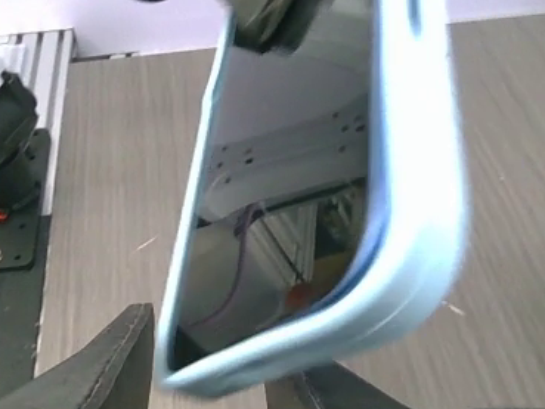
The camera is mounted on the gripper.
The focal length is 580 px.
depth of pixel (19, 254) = 54.5cm.
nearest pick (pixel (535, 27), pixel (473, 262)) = Pixel (473, 262).
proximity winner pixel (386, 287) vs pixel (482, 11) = Pixel (386, 287).
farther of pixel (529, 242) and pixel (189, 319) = Pixel (529, 242).
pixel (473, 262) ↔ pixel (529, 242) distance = 6.2cm.
